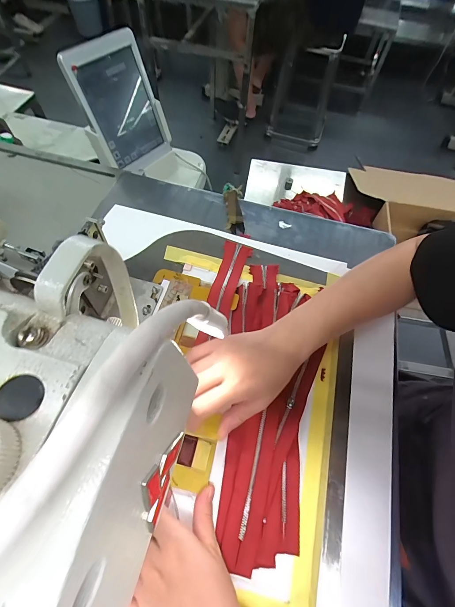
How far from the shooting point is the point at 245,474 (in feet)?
0.990

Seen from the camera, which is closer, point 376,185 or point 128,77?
point 128,77

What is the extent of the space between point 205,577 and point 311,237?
418 millimetres

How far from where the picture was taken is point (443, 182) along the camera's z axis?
0.992m

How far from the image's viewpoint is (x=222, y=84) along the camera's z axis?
2383 millimetres

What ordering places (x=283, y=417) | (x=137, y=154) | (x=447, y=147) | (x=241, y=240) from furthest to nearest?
(x=447, y=147) > (x=137, y=154) > (x=241, y=240) > (x=283, y=417)

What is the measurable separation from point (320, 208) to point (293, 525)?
2.253ft

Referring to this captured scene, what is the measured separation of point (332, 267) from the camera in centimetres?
44.4

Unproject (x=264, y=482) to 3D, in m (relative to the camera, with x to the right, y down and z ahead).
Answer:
(0.037, 0.177, 0.302)

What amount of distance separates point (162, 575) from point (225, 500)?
76mm

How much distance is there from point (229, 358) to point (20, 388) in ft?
0.704

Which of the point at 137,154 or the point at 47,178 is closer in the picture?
the point at 47,178

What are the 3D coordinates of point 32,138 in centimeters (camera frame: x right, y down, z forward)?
(-49.2, -41.5, 76.8)

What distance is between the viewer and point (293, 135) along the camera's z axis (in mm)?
2094

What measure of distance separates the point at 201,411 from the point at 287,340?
0.112 metres

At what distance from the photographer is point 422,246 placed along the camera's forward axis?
1.164 ft

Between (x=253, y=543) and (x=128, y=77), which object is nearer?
(x=253, y=543)

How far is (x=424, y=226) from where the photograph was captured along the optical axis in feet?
2.688

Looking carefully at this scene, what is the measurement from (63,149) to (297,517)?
2.859ft

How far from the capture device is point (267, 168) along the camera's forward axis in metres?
0.986

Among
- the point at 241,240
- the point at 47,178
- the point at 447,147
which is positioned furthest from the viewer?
the point at 447,147

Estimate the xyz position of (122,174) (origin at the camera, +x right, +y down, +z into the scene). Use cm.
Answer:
(-18.5, -22.6, 53.6)

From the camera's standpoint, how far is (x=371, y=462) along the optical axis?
336 mm
